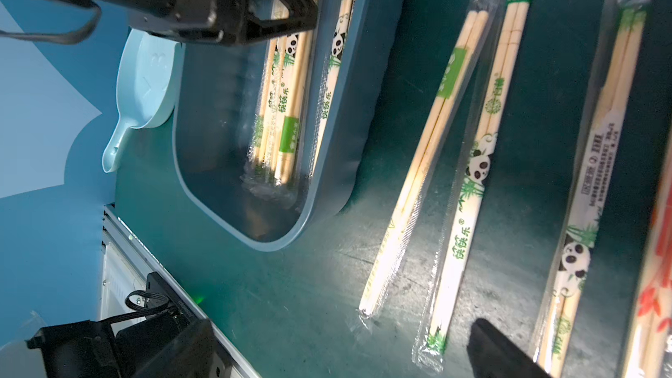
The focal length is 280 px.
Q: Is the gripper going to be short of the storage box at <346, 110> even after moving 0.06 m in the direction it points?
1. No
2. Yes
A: 2. Yes
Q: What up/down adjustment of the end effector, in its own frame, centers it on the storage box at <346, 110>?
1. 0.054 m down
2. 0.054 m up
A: 2. 0.054 m up
